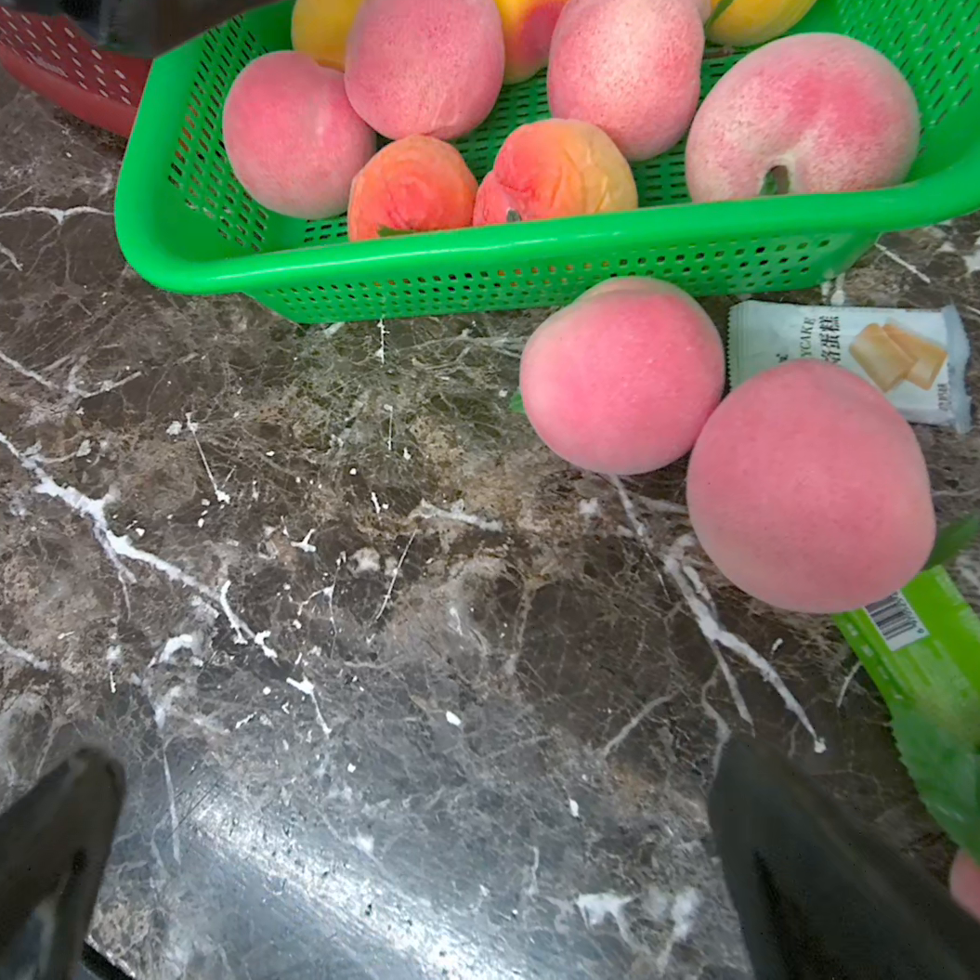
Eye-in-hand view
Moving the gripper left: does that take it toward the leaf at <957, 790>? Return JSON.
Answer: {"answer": false}
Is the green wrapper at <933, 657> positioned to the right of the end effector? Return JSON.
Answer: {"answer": true}
